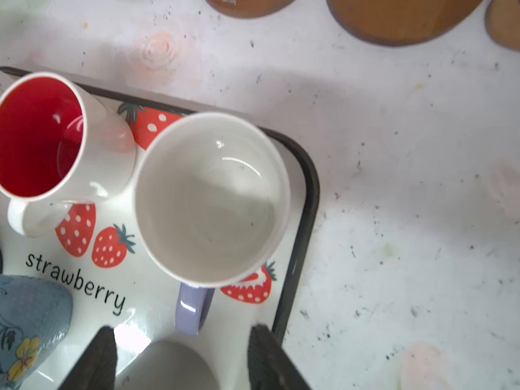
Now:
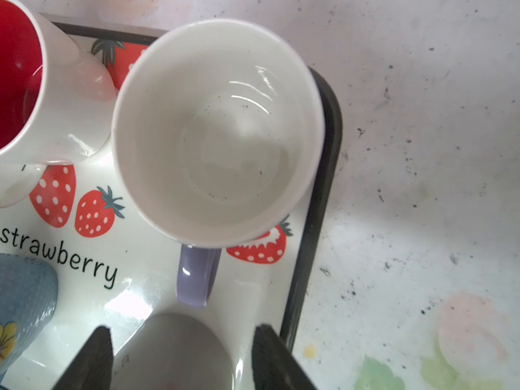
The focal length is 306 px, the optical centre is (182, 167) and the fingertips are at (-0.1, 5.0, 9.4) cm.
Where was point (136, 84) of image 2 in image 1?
[155, 152]
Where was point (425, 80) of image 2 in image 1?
[391, 157]
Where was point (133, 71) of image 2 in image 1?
[155, 142]
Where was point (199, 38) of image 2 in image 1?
[205, 123]
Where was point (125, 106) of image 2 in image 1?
[145, 167]
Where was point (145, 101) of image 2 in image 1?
[161, 164]
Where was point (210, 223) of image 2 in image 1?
[206, 265]
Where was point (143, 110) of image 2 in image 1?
[159, 170]
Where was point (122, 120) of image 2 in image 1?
[142, 178]
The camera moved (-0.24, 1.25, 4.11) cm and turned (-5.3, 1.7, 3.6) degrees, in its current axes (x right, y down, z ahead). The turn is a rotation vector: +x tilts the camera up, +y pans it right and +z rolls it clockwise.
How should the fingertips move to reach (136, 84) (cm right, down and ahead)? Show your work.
In image 1: (155, 152)
Lens distortion: small, but non-square pixels can throw off triangulation
Depth ≈ 13.3 cm
Right of the camera ≈ -2.0 cm
Down from the camera ≈ -3.4 cm
Offset = (right, down, depth) - fingertips = (-2.0, -3.4, 13.3) - (-0.1, 5.0, 9.4) = (-1.9, -8.4, 3.9) cm
If I closed now, would that point be between the fingertips? no
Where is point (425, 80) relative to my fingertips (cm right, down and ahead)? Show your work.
In image 1: (391, 157)
Lens distortion: small
Without the rotation = (391, 157) rotated by (5.3, -1.7, -3.6) degrees = (378, 116)
Parallax in x = 378 - 425 = -47 px
Pixels from centre = 378 - 182 = 196 px
Depth = (focal length × move right - pixels from centre × move ahead) / parallax = (306 × (-0.24) - 196 × 4.11) / (-47) = (-73.44 - 805.56) / (-47) = -879 / (-47) = 18.7 cm
Right of the camera ≈ 14.9 cm
Down from the camera ≈ -5.1 cm
Offset = (right, down, depth) - fingertips = (14.9, -5.1, 18.7) - (-0.1, 5.0, 9.4) = (15.0, -10.1, 9.3) cm
If I closed now, would that point be between the fingertips? no
